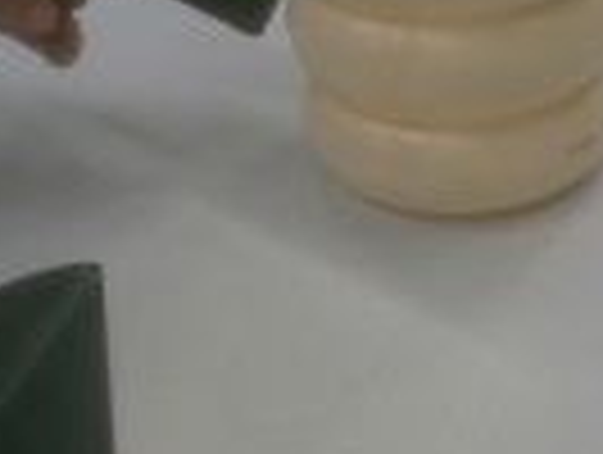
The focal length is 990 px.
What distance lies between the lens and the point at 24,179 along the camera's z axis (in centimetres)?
34.5

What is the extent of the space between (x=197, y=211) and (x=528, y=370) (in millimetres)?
122

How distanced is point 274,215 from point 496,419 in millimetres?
106

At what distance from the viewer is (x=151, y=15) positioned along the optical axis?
435 millimetres

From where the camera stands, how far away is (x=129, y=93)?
1.256 ft

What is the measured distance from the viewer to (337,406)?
24.6 cm

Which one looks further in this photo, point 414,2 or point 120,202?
point 120,202

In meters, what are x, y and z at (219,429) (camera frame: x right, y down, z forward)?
(-0.020, 0.050, 0.245)

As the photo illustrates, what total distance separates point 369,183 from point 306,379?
7.4 centimetres

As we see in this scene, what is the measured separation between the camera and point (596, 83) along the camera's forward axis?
0.283 meters

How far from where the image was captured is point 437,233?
0.960 feet

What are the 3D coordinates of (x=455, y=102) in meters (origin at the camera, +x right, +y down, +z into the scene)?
(0.043, -0.034, 0.273)

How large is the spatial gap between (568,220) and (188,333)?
0.116 m

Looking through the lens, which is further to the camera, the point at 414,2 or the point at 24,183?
the point at 24,183

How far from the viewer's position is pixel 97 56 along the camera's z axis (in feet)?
1.354

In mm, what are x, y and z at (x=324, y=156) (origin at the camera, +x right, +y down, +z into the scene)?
(8, -22, 313)

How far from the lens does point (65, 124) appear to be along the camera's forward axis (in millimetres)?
371

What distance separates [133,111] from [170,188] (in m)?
0.055

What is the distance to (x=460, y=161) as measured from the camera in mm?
284

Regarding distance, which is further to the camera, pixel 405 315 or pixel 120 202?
pixel 120 202

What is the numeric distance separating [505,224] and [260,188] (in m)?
0.081
